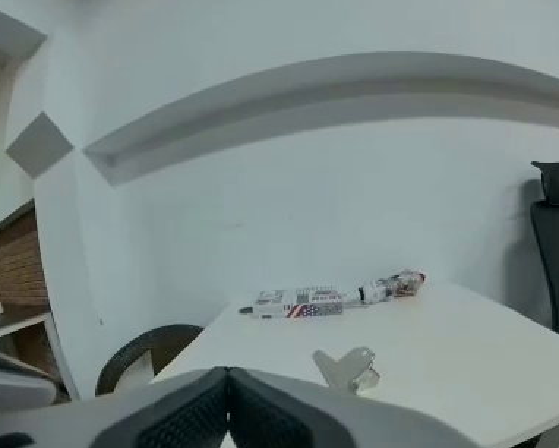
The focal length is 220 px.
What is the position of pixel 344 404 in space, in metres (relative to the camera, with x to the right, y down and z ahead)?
(0.027, 0.063, 0.064)

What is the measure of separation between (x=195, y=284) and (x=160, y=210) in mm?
341

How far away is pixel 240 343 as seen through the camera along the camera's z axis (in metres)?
0.46

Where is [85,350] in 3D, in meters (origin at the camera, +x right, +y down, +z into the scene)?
(-0.841, 0.546, 0.628)

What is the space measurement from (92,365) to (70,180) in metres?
0.83

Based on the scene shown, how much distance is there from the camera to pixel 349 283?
0.74 meters

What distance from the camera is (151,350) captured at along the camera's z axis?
715 millimetres

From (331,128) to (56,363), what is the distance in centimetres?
219.6

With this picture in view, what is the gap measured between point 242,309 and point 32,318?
1344 millimetres

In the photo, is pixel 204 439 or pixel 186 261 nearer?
pixel 204 439

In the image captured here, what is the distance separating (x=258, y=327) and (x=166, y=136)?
0.81 meters

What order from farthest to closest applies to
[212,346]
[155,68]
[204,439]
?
[155,68], [212,346], [204,439]

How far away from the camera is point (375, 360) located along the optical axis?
0.35 metres

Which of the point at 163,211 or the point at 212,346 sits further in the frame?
the point at 163,211

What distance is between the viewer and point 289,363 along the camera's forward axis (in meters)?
0.36

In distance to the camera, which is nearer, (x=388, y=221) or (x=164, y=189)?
(x=388, y=221)

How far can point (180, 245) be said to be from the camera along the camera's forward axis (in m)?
0.80

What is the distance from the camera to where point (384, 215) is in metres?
0.75

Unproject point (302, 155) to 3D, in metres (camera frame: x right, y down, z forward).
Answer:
(0.081, -0.233, 0.774)

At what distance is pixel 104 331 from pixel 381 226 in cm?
111.5

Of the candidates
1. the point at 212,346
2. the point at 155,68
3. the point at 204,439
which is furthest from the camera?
the point at 155,68

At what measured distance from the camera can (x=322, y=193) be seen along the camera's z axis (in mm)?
764

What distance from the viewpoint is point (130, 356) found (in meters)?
0.65
